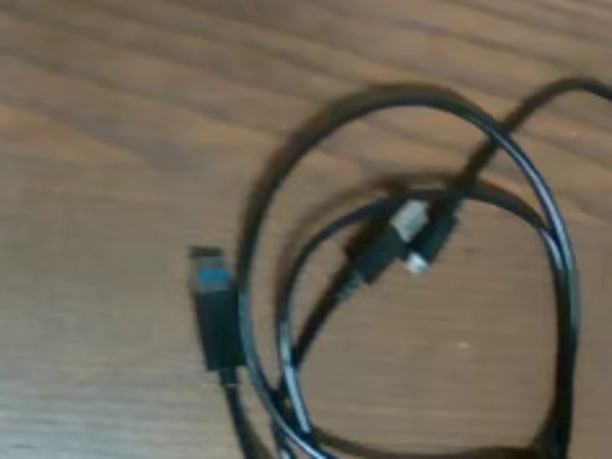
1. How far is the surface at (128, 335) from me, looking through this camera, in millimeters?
Roughly 285 mm.
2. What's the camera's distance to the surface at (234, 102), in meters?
Roughly 0.301 m.
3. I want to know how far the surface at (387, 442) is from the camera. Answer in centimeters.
Roughly 32.0 cm.
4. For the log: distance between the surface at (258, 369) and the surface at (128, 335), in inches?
Roughly 1.9 in.
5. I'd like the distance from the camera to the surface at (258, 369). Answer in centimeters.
Roughly 30.1 cm.
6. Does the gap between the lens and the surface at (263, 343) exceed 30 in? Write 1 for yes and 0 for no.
0
